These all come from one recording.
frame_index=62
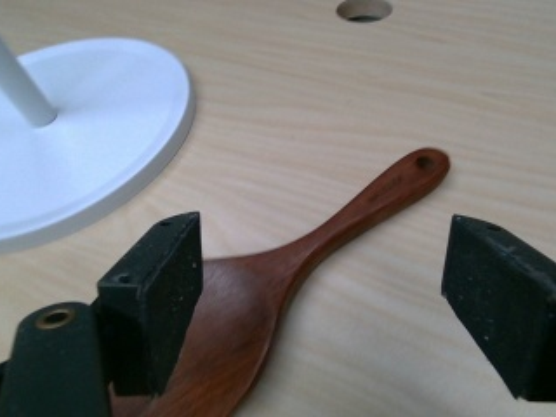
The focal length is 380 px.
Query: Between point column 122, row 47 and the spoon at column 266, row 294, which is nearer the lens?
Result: spoon at column 266, row 294
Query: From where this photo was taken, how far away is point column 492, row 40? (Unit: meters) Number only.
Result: 0.283
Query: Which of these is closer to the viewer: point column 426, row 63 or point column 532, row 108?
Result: point column 532, row 108
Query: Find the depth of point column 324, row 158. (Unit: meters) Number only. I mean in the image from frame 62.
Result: 0.231
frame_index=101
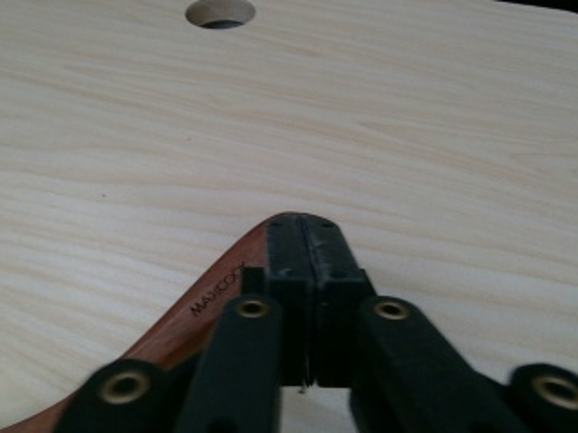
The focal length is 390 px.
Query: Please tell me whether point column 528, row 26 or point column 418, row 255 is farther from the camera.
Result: point column 528, row 26
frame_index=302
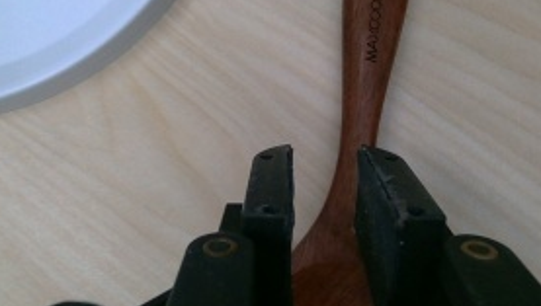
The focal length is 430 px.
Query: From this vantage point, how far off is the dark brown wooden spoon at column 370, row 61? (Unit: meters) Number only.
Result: 0.145
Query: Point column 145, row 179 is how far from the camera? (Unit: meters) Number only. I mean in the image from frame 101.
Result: 0.176
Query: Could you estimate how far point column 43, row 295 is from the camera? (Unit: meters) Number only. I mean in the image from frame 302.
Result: 0.154
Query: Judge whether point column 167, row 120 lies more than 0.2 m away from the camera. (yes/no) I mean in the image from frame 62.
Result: yes
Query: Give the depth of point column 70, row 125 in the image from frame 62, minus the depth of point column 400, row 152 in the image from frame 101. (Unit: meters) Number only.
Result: 0.069
